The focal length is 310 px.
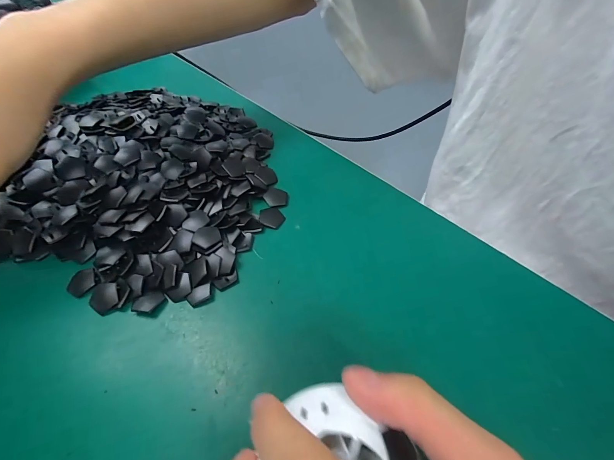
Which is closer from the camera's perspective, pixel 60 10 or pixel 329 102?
pixel 60 10

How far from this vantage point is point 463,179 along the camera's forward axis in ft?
0.77

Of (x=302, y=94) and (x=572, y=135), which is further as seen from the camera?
(x=302, y=94)

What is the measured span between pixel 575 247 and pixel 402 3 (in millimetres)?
219

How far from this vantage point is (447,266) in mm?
221

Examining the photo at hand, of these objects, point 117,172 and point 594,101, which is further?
point 117,172

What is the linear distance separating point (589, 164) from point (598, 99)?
39mm

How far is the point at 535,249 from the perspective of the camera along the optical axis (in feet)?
0.80

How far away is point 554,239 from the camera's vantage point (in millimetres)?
234

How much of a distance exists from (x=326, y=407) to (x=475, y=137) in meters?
0.20

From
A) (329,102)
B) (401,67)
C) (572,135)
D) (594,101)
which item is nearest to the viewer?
(594,101)

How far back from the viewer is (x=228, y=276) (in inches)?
8.06

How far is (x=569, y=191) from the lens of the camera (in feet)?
0.67

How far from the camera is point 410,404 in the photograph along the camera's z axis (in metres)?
0.10

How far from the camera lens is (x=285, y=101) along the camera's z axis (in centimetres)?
45.2

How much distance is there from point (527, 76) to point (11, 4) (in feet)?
1.83

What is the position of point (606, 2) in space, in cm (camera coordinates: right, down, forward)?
(14.9, -11.4, 15.1)

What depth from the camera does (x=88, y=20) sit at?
18.4cm

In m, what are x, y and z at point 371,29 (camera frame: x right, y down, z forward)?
(0.054, -0.167, 0.254)

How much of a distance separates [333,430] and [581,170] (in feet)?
0.70

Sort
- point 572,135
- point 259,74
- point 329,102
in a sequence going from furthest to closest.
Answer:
point 329,102 → point 259,74 → point 572,135

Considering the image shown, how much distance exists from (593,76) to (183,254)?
0.874 ft

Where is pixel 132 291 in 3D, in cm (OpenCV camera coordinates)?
(-11.1, 3.9, 19.6)
